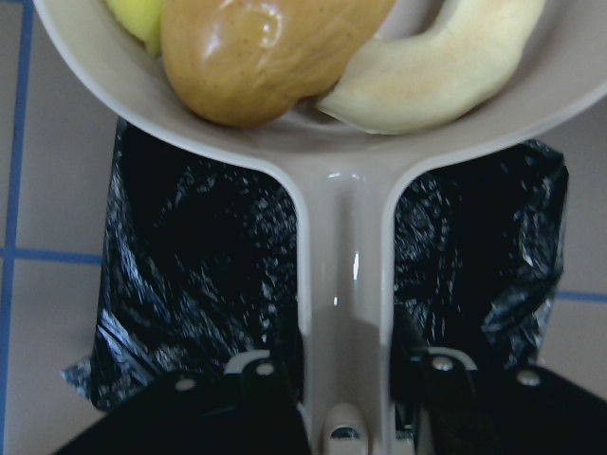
more distant of the spot at column 180, row 346 / the spot at column 523, row 121: spot at column 180, row 346
farther of the spot at column 493, row 224 and the spot at column 583, row 233: spot at column 583, row 233
range the spot at column 76, row 318 to the spot at column 193, row 80 (cm): 32.5
the spot at column 420, row 254 z distance from camera (cm): 33.9
